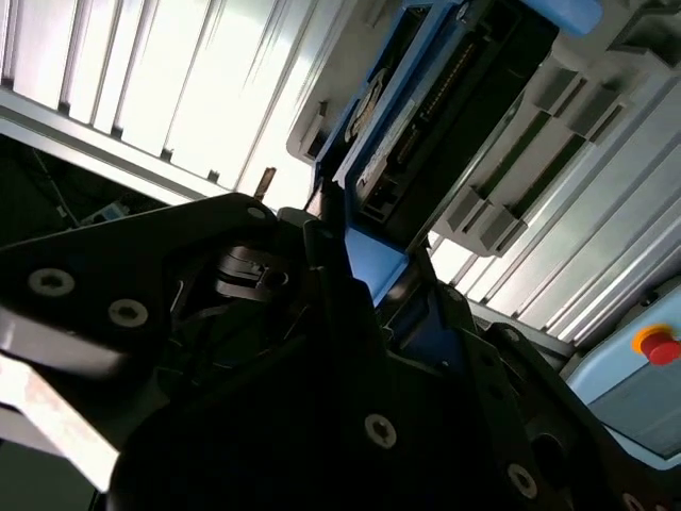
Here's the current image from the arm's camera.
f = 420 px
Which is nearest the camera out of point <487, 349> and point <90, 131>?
point <487, 349>
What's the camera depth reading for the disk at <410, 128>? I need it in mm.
125 millimeters
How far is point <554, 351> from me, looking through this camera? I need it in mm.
451 millimeters
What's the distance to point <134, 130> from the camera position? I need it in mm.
325 millimeters
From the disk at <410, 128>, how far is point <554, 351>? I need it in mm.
415 millimeters
